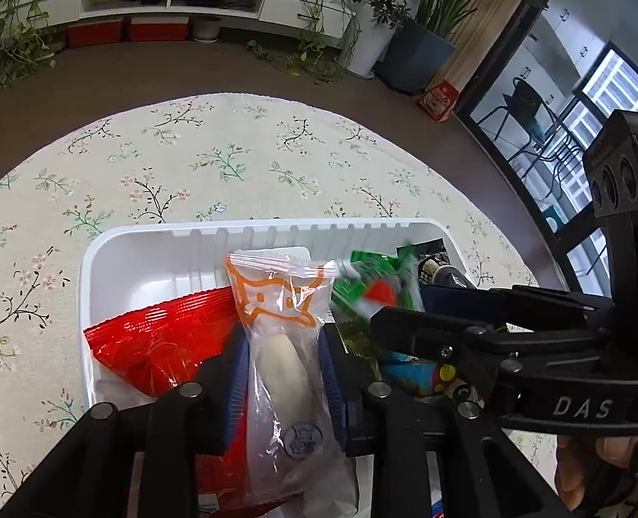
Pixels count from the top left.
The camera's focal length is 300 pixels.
How far away from the viewer does point x=150, y=274 sit in millimetres? Just the number.

156

Camera distance of point x=280, y=285 in millimetres? Just the number.

118

Roughly how far is point x=113, y=203 from point x=150, y=274 in the actual scene in millimetres? Just the number.

70

how far apart point x=152, y=385 and point x=422, y=380
Report lengths in millimetres. Just the number.

140

Depth check: which is nearer the camera, point x=422, y=380 or point x=152, y=385?

point x=152, y=385

Distance from point x=518, y=242 to point x=457, y=348 in millimetres? Just the number.

1801

Need depth of point x=457, y=348 from the camera. Report lengths in millimetres. Just the number.

102

